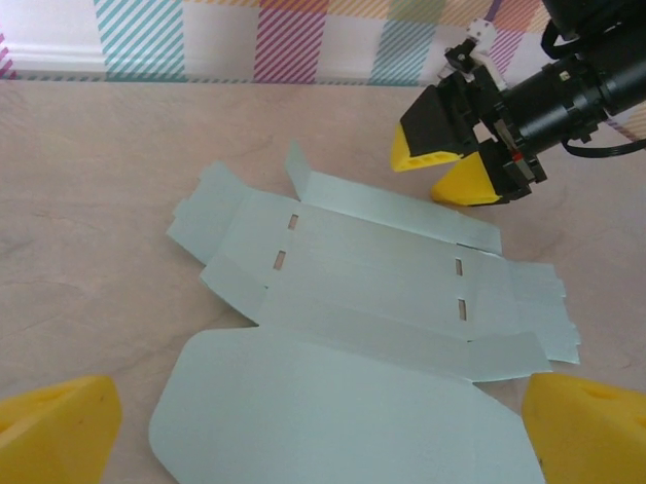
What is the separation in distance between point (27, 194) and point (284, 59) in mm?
352

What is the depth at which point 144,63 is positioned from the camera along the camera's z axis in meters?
0.469

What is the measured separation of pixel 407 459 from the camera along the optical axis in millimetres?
226

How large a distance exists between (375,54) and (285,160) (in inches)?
11.04

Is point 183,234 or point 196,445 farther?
point 183,234

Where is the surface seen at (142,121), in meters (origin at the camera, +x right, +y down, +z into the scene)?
(-0.181, -0.121, 0.401)

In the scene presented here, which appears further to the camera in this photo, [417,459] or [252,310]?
[252,310]

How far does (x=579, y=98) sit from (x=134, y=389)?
342 mm

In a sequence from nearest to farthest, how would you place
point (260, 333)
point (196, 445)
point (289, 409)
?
point (196, 445) < point (289, 409) < point (260, 333)

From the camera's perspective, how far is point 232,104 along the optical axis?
18.10 inches

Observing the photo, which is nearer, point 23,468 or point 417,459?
point 23,468

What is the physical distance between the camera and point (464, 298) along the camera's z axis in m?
0.322

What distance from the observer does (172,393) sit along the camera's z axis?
22.5cm

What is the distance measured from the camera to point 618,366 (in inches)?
12.02

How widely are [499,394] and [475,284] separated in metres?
0.096

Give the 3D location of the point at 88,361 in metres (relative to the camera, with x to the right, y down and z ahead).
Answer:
(-0.134, 0.068, 0.227)

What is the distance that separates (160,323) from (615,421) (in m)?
0.241

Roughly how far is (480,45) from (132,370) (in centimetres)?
36.2

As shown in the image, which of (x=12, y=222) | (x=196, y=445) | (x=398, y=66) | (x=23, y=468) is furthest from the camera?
(x=398, y=66)

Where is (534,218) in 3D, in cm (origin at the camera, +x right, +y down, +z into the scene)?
(22.1, -2.5, 42.2)

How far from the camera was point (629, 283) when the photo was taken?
37.9cm

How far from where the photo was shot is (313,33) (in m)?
0.520

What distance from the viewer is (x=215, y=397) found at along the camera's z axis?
22.8 cm
